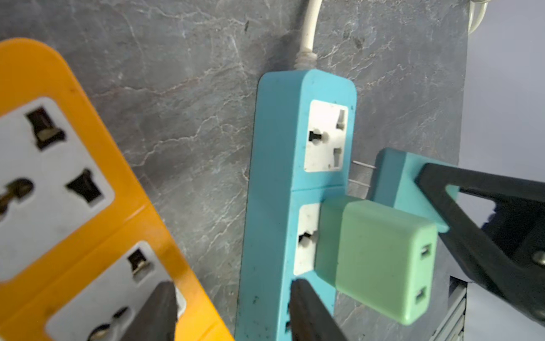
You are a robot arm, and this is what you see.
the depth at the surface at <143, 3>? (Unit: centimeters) 10
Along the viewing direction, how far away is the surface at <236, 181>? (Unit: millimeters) 153
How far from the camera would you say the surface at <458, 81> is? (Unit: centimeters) 39
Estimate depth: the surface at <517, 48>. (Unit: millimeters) 391
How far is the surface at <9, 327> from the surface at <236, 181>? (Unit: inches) 4
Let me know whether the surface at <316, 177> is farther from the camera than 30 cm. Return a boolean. false
